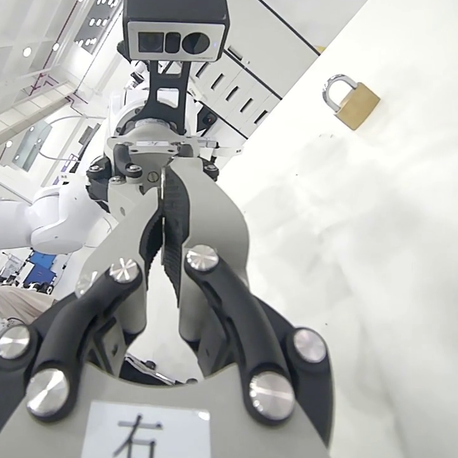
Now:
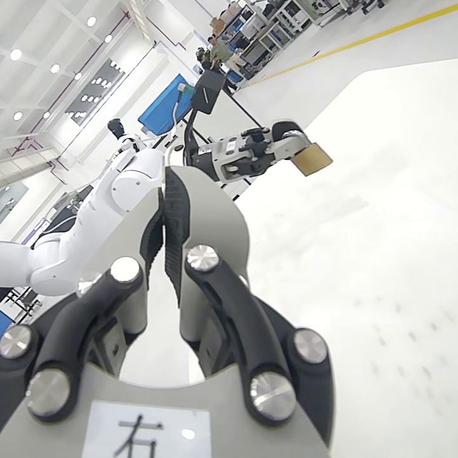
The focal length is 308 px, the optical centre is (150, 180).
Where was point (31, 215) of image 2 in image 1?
[60, 152]
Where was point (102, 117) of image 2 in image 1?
[114, 41]
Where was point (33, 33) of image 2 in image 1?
out of view
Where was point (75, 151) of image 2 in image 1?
[91, 82]
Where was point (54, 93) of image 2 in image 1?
[60, 21]
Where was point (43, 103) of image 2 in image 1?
[50, 33]
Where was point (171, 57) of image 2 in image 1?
out of view
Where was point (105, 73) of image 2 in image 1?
out of view
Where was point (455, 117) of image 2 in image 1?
out of view
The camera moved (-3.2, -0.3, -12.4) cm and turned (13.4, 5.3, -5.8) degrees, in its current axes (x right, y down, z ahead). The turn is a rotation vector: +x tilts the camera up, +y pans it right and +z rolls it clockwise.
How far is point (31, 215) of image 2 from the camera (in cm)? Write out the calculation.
In image 1: (60, 152)
Lens distortion: small
Without the rotation = (60, 152) rotated by (-13.4, -5.3, 5.8) degrees = (27, 214)
Parallax in x = 27 - 31 = -4 px, too small to triangulate
Depth: about 579.2 cm
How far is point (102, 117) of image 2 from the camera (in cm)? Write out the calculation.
In image 1: (114, 41)
Lens distortion: small
Without the rotation = (114, 41) rotated by (-13.4, -5.3, 5.8) degrees = (98, 115)
Parallax in x = 98 - 102 = -4 px, too small to triangulate
Depth: about 602.7 cm
